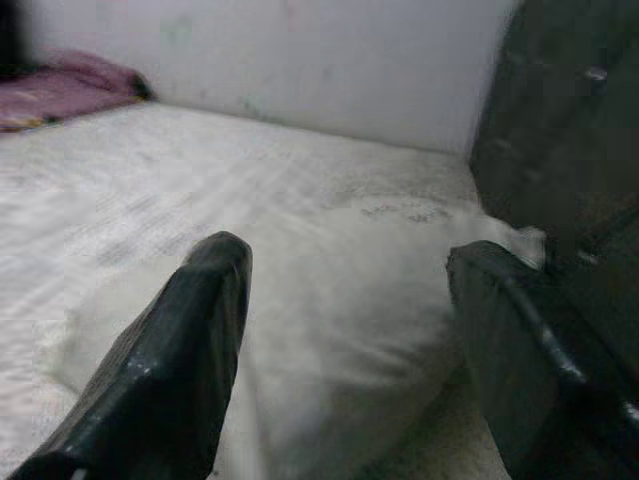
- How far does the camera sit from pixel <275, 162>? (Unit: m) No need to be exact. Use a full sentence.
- Pixel <275, 162> sits 1.18 m from the camera.
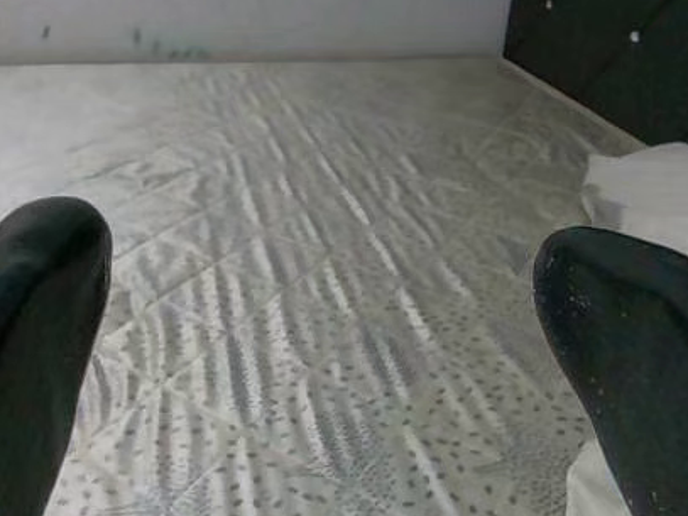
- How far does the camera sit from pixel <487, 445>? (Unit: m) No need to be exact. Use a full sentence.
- Pixel <487, 445> sits 0.62 m from the camera.
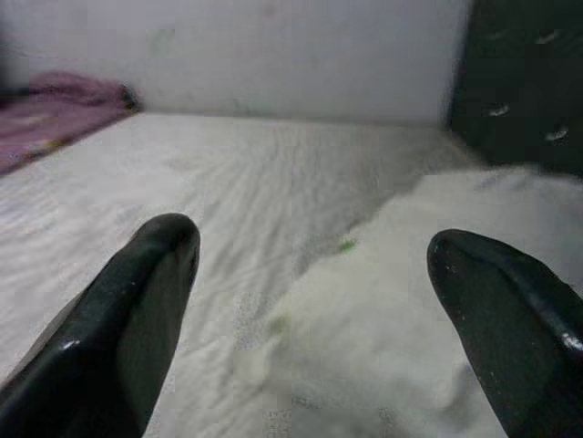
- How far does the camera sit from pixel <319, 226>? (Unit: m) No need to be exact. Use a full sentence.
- Pixel <319, 226> sits 0.78 m from the camera.
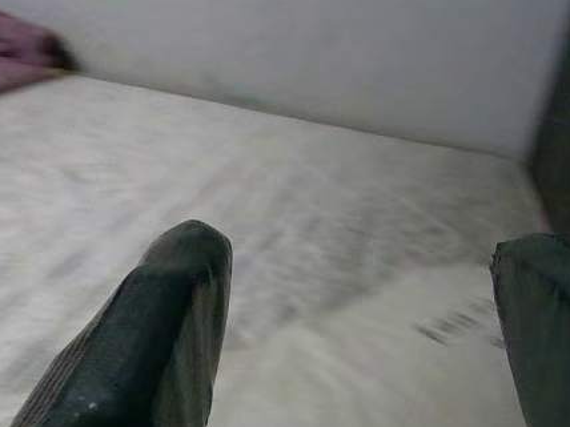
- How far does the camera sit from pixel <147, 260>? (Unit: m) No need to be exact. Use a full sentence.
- Pixel <147, 260> sits 0.08 m from the camera.
